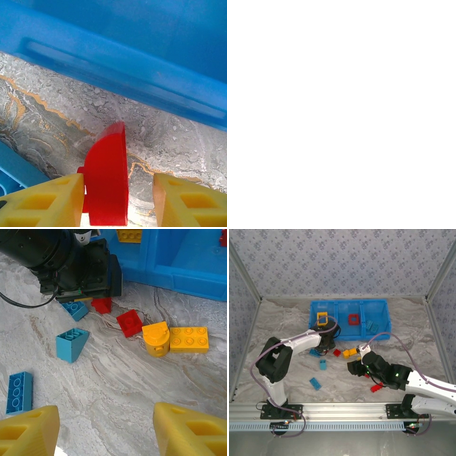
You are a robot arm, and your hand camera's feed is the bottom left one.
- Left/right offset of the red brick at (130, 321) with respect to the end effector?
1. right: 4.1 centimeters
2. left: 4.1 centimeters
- 1
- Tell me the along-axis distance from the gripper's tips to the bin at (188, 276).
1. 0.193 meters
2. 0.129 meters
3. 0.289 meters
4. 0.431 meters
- 1
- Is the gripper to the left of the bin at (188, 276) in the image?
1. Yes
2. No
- 1
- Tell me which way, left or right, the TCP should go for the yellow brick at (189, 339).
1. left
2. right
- 2
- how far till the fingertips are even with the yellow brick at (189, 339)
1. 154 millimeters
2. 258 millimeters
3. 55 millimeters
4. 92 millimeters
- 1
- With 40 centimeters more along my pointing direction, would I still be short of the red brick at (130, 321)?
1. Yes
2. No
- 2
